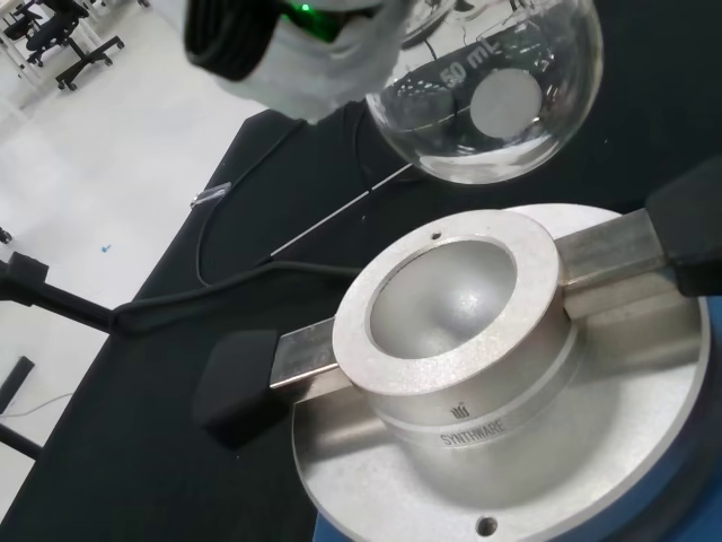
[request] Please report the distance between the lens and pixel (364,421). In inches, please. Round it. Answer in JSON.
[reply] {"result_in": 9}
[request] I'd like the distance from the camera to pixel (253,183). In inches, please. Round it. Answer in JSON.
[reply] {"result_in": 26}
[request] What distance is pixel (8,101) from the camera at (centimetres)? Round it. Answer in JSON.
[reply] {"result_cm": 601}
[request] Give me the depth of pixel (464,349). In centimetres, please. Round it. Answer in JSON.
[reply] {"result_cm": 19}
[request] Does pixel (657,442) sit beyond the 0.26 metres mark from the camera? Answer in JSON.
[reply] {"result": false}
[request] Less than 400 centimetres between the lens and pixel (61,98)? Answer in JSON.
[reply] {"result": false}
